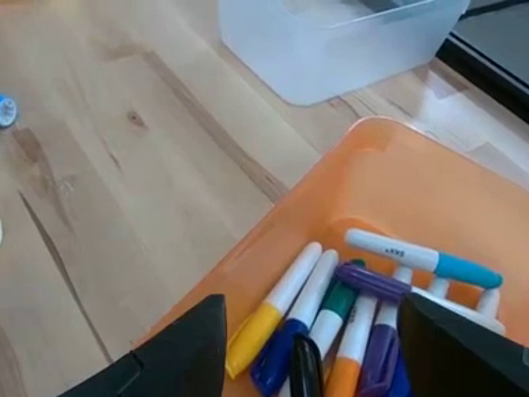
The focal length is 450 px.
[request] If you sort the yellow highlighter at pixel (256, 331) and the purple highlighter at pixel (382, 348) by negative x ascending, which is at index 0, the yellow highlighter at pixel (256, 331) or the purple highlighter at pixel (382, 348)?
[reply] the purple highlighter
[request] Suppose the yellow highlighter at pixel (256, 331) is pushed on its left side, camera view. Does it slide toward the purple highlighter at pixel (382, 348)?
[reply] yes
[request] If we cropped this photo down to only its right half, would the part of the orange bin at pixel (392, 185) still be in it?
[reply] yes
[request] Moving sideways, through which edge could the orange bin at pixel (392, 185) leave the frame after the shorter trip: right or left?
[reply] right
